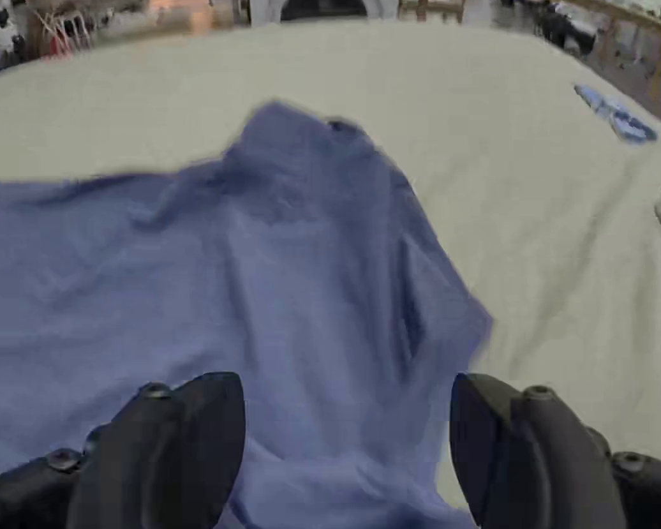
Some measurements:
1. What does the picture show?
A gripper's view of wrinkled blue-purple fabric spread on a pale covered surface in a cluttered room.
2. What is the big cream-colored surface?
A cloth-covered table
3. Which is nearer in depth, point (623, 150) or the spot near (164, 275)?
The spot near (164, 275)
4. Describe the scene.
A rumpled piece of blue-purple fabric lies on a broad cream-colored surface, with two dark gripper fingers at the bottom corners. A small blue and white item rests near the upper right. A cluttered room with furniture is blurred in the background.
